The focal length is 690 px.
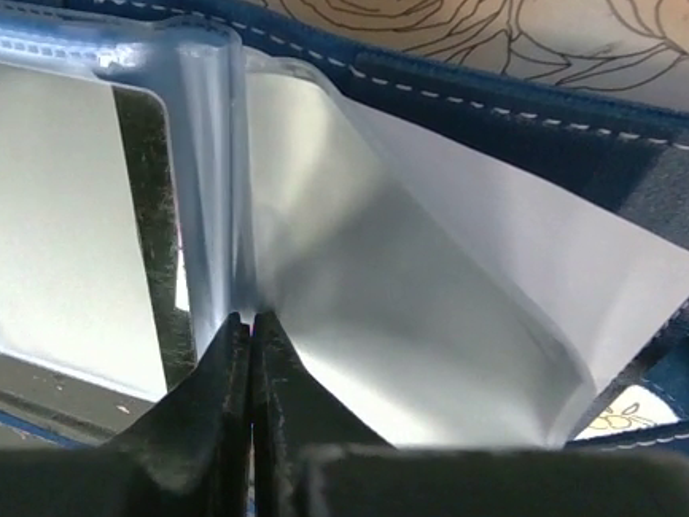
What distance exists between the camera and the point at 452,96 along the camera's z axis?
9.4 centimetres

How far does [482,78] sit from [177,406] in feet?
0.197

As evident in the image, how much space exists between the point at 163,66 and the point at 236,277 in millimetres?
43

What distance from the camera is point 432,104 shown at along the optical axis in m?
0.095

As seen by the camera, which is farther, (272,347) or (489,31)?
(272,347)

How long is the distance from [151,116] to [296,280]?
40mm

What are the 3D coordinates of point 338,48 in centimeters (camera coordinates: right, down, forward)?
(-0.1, -2.8, 9.3)

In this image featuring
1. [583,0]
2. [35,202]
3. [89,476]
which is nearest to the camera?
[89,476]

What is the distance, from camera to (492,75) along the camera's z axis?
3.68 inches

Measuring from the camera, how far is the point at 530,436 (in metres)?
0.132

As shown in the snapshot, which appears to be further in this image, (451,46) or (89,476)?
(451,46)

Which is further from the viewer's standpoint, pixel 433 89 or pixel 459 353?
pixel 459 353

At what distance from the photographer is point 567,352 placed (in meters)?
0.118

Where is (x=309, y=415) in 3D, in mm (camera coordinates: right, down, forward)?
(-5, 20, 90)

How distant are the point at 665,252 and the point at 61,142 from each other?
9.2 cm

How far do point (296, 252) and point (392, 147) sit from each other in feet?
0.092

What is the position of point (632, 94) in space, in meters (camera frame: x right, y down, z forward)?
(0.036, -0.021, 0.093)

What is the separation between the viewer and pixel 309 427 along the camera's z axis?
8.7 cm

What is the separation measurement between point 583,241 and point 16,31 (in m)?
0.086

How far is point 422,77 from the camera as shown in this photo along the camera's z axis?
0.093 m

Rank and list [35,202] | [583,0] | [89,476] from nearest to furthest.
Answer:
[89,476] < [583,0] < [35,202]

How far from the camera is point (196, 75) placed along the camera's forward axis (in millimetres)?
90

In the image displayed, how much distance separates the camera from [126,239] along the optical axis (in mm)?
119
